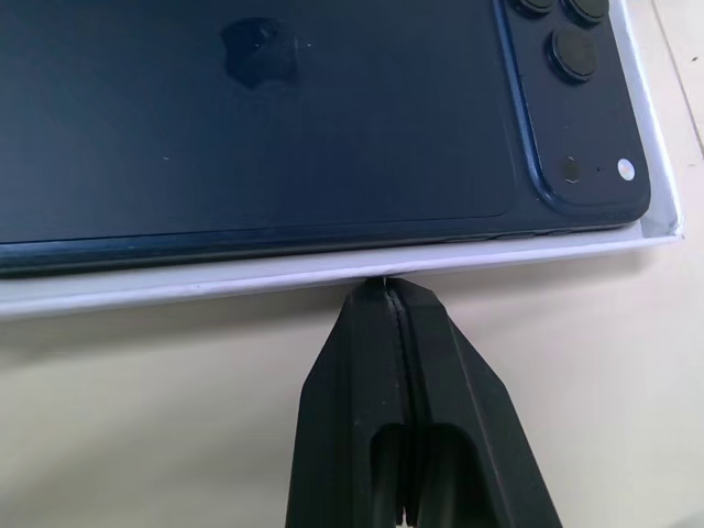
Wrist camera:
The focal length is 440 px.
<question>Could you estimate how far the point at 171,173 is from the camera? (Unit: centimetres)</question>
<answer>7.7</answer>
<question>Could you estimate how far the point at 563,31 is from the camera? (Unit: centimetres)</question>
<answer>11.5</answer>
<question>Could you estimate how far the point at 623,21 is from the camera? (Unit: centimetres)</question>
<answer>13.9</answer>
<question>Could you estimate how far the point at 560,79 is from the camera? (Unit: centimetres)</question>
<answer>11.4</answer>
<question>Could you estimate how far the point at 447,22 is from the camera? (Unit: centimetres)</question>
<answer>10.5</answer>
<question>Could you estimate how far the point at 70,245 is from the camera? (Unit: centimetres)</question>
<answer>7.0</answer>
